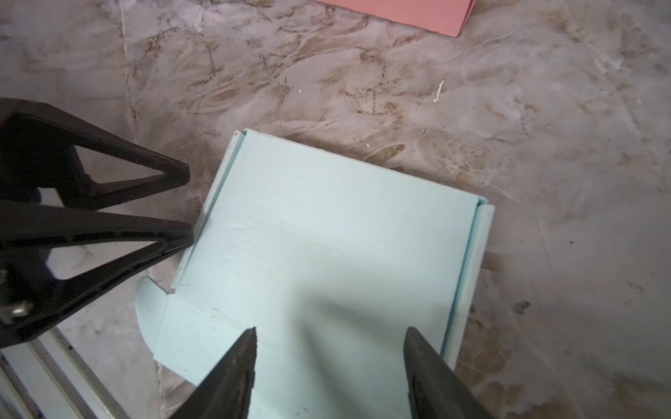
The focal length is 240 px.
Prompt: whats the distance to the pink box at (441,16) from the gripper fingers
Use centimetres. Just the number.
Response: 21.7

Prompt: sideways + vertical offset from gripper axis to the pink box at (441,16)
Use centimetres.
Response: right 8.6, then up 12.7

